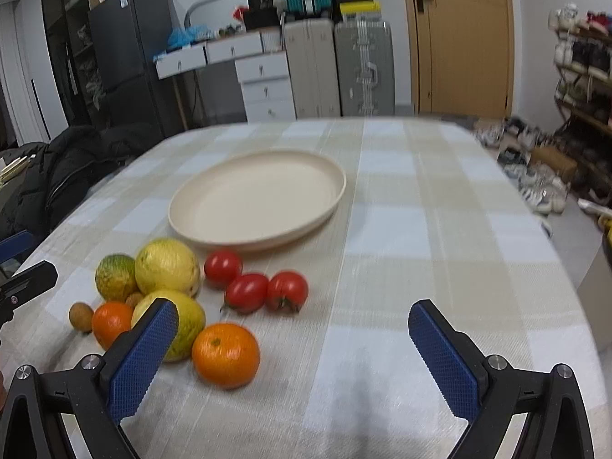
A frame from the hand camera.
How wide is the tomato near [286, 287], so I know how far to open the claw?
3.0 cm
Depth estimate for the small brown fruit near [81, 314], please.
19.5 cm
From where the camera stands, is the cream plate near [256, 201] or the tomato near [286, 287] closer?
the tomato
